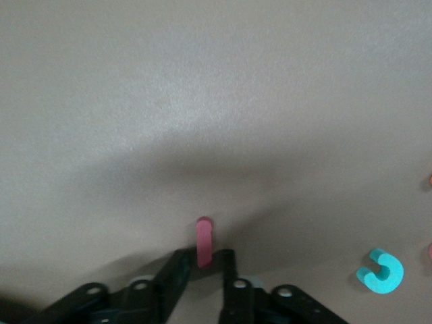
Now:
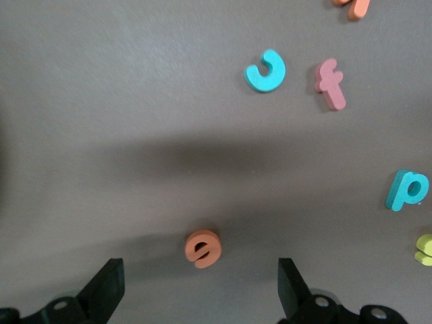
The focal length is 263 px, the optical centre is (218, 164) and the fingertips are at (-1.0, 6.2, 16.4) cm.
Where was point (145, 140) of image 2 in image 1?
out of view
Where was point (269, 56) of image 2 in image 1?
[384, 260]
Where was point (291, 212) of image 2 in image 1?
out of view
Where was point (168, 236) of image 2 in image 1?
out of view
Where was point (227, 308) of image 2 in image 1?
out of view
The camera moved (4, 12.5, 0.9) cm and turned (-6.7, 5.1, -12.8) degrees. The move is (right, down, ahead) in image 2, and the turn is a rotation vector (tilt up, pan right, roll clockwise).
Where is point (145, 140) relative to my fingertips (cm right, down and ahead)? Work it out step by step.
Match in image 1: out of view, so can't triangulate
Depth ≈ 17.1 cm
Right of the camera = (x − centre x) × depth ÷ focal length = (145 − 218) × 17.1 ÷ 263 = -4.7 cm
Down from the camera = (y − centre y) × depth ÷ focal length = (140 − 164) × 17.1 ÷ 263 = -1.6 cm
Offset = (right, down, depth) − fingertips = (-4.7, -1.6, 17.1) − (-1.0, 6.2, 16.4) = (-3.7, -7.8, 0.7) cm
Between the fingers? no
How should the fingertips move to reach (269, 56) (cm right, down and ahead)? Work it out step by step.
Match in image 1: (384, 260)
Lens distortion: small
Corrected for the turn = (384, 260) rotated by (6.7, -5.1, 12.8) degrees = (328, 252)
Disparity in y = 252 − 56 = 196 px
Pixels from centre = 252 − 164 = 88 px
Depth = (focal length × move down − pixels from centre × move ahead) ÷ disparity = (263 × 12.5 − 88 × 0.9) ÷ 196 = (3287.5 − 79.2) ÷ 196 = 3208.3 ÷ 196 = 16.4 cm
Right of the camera = (x − centre x) × depth ÷ focal length = (269 − 218) × 16.4 ÷ 263 = 3.2 cm
Down from the camera = (y − centre y) × depth ÷ focal length = (56 − 164) × 16.4 ÷ 263 = -6.7 cm
Offset = (right, down, depth) − fingertips = (3.2, -6.7, 16.4) − (-1.0, 6.2, 16.4) = (4.2, -12.9, 0.0) cm
Between the fingers? no
